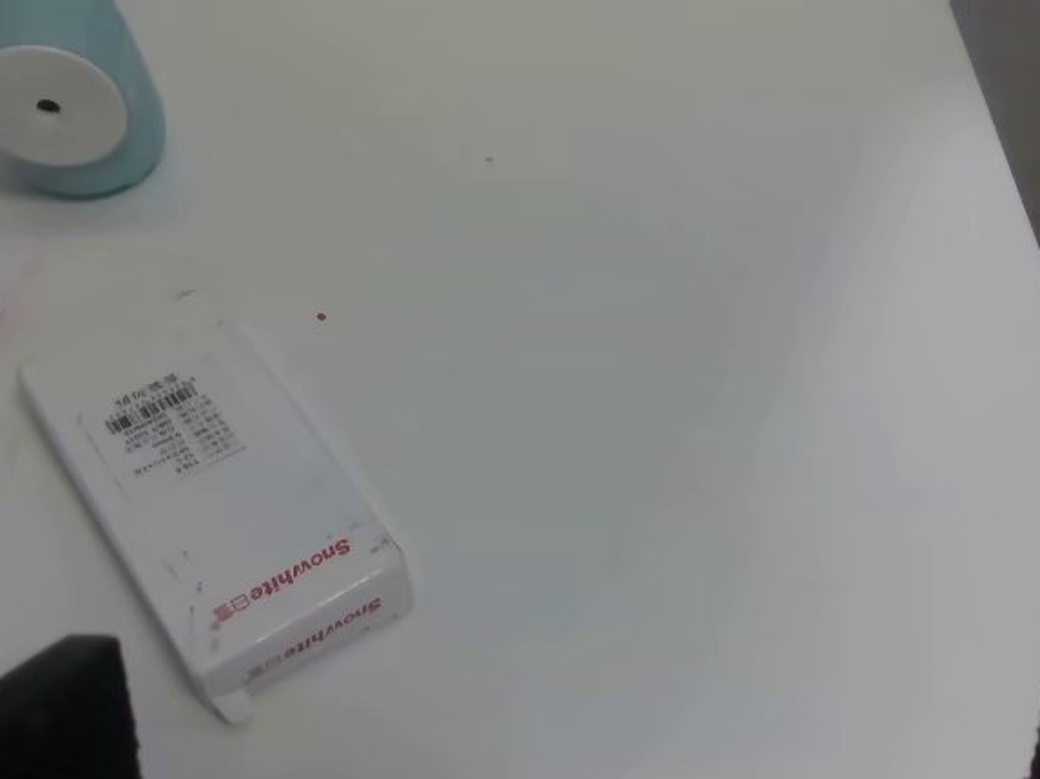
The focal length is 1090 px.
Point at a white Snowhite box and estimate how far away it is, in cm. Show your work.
Pixel: (212, 499)
Opposite edges: (119, 551), (318, 433)
Span in pixels = sqrt((318 - 119)**2 + (551 - 433)**2) = 231 px
Actual span ~ 7.0 cm
Depth = focal length * actual span / span in pixels = 1090 * 7.0 / 231 = 33.0 cm
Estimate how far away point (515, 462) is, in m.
0.385
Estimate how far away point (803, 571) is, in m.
0.366
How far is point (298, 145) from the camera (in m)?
0.462
